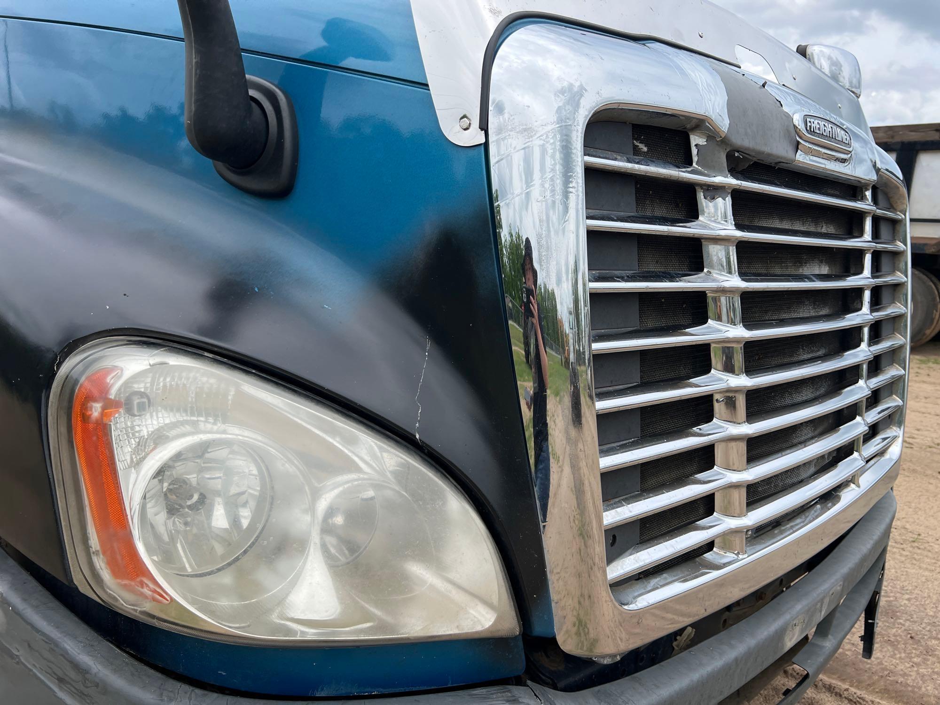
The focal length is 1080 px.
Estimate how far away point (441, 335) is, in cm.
137.5
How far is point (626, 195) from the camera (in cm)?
149.9
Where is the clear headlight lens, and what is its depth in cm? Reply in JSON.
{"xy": [260, 510], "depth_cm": 133.2}
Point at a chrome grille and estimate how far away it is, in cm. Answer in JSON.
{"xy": [688, 324], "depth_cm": 160.5}
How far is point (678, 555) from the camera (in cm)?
157.8
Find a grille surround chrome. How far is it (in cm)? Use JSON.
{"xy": [558, 259], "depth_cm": 136.5}
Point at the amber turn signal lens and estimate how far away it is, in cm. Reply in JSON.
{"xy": [107, 484], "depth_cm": 133.6}
